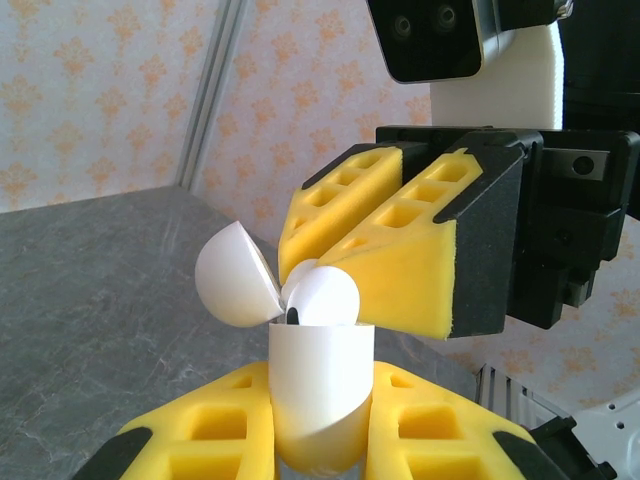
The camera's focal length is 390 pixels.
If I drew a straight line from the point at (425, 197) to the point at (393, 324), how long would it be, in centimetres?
3.8 cm.
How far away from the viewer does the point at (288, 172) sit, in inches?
31.2 in.
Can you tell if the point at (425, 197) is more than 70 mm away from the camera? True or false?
True.
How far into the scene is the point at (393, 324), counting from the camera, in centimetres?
10.8 cm.
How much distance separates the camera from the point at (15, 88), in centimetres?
51.8 cm.
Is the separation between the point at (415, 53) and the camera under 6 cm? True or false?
False.
